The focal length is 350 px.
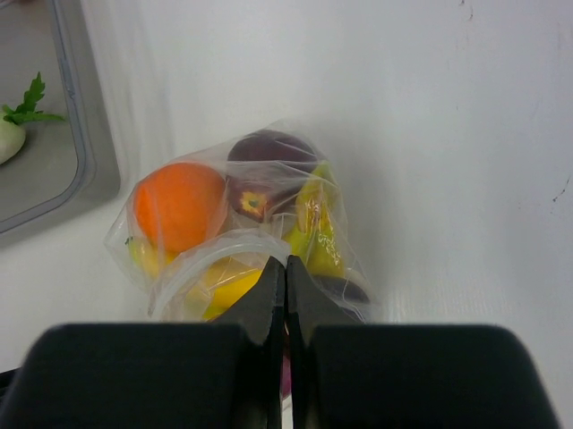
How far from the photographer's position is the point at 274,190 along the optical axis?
0.256m

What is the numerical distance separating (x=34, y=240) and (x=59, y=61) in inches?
8.12

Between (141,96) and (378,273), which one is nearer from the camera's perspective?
(378,273)

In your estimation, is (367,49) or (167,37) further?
(167,37)

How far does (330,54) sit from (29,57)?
38.6 centimetres

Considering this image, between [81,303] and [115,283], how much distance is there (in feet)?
0.145

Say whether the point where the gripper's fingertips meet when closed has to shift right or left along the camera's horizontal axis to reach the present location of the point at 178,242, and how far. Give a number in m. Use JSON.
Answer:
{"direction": "left", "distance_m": 0.080}

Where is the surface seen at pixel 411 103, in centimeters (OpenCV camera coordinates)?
(11.7, -11.1, 33.6)

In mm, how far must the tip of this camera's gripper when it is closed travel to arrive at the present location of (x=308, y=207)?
97

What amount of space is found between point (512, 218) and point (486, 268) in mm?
49

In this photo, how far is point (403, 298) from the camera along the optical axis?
308 mm

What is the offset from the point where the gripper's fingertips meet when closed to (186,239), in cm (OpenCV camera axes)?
(-7.4, -0.4, 10.6)

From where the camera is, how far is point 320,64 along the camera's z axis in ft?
1.185

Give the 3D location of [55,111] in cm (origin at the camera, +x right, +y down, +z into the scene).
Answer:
(-28.6, -13.0, 42.1)

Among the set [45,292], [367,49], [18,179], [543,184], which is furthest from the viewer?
[18,179]

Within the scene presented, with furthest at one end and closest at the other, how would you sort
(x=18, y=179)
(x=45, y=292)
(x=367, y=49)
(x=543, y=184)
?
(x=18, y=179), (x=45, y=292), (x=367, y=49), (x=543, y=184)

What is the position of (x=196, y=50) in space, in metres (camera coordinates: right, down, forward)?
(-0.106, -0.191, 0.395)

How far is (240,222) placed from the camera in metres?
0.253

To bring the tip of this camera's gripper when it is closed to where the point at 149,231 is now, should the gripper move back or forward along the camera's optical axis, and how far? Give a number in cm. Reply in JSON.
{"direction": "forward", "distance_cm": 11.4}

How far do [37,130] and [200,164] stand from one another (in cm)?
28.6

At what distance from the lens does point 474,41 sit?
333 mm

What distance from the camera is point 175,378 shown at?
0.100ft

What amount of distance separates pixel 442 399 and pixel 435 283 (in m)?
0.302

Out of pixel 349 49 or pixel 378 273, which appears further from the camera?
pixel 349 49

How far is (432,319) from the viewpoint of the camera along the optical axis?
30.1 centimetres

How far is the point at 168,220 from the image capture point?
0.256 m

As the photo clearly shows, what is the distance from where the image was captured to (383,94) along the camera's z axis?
0.343 metres
